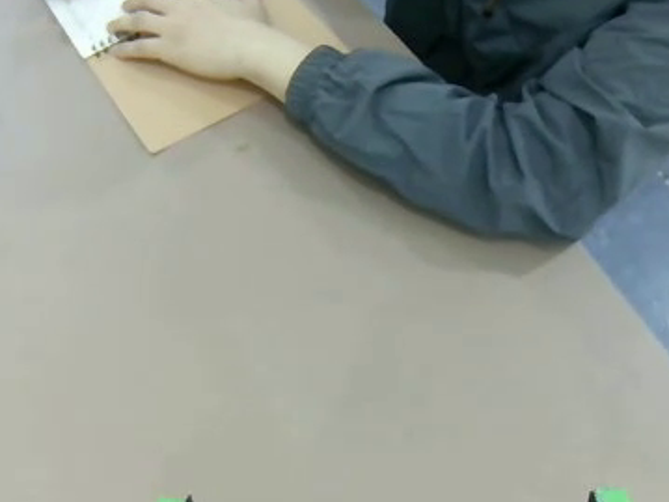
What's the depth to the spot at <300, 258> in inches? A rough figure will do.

around 20 in

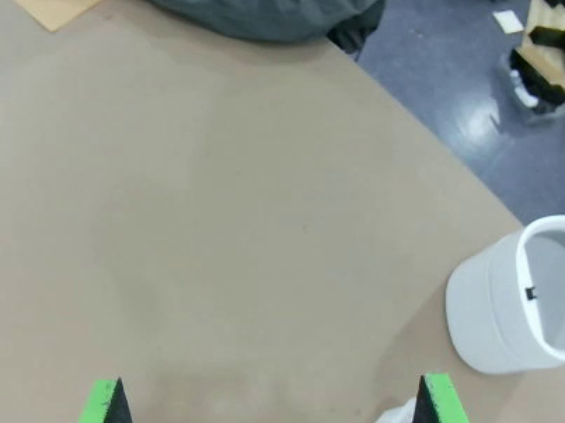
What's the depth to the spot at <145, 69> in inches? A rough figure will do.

around 22 in

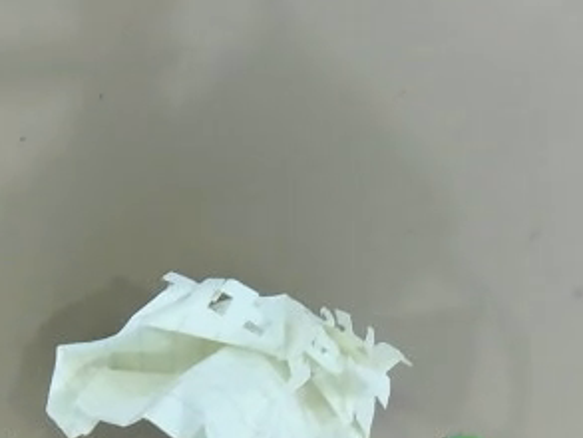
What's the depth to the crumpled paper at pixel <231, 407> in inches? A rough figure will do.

around 5 in

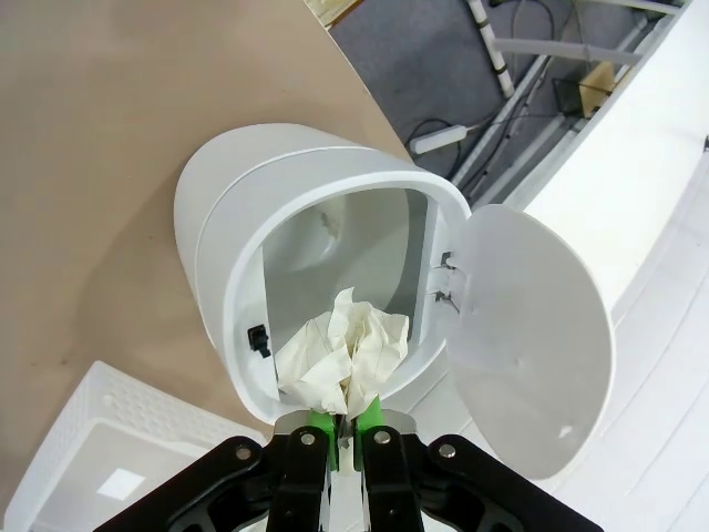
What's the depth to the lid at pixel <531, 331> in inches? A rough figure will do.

around 6 in

